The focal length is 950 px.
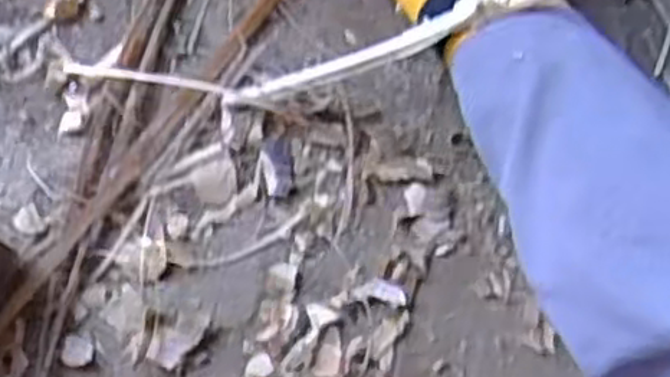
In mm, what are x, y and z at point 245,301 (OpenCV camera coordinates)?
(-52, 65, 540)

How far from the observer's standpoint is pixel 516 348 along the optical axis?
0.567m

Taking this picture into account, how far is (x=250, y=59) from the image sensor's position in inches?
21.91

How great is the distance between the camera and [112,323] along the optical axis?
52.1cm

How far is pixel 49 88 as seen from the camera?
0.537 meters

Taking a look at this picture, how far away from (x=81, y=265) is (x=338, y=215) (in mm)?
151

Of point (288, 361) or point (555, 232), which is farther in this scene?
point (288, 361)

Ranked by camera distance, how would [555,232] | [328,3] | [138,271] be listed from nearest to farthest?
[555,232], [138,271], [328,3]

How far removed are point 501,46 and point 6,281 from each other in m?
0.289

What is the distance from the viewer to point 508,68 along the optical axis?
480mm

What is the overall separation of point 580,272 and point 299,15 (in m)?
0.235

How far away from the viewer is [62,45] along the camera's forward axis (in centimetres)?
53.8

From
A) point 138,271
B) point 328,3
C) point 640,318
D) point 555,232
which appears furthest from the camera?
point 328,3

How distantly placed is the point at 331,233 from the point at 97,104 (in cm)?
15.4

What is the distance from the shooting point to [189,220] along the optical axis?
54.1cm

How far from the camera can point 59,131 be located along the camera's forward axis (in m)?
0.534

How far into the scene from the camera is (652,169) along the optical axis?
42.2 centimetres

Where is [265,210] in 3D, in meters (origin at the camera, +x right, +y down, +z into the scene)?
(-0.041, 0.013, 0.550)

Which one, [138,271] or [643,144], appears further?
[138,271]

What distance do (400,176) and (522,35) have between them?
0.405 ft

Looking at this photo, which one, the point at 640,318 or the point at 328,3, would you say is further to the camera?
the point at 328,3

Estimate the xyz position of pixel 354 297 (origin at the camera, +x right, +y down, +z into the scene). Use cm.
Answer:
(1.1, 6.3, 55.2)

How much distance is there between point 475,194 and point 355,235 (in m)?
0.076
